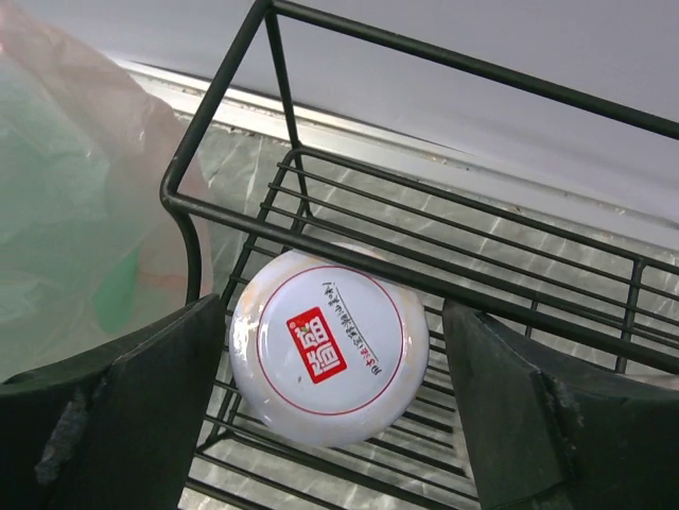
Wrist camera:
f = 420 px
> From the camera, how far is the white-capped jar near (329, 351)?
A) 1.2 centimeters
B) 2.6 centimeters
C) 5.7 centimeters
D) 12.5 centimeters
D
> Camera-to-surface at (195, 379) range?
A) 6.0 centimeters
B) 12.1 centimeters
B
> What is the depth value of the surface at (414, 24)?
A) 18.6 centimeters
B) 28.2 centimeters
B
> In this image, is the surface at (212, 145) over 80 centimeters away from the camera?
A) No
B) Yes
A
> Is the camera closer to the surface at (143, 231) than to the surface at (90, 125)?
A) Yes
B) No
B
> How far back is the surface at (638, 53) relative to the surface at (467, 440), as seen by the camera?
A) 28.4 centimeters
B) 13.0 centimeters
B
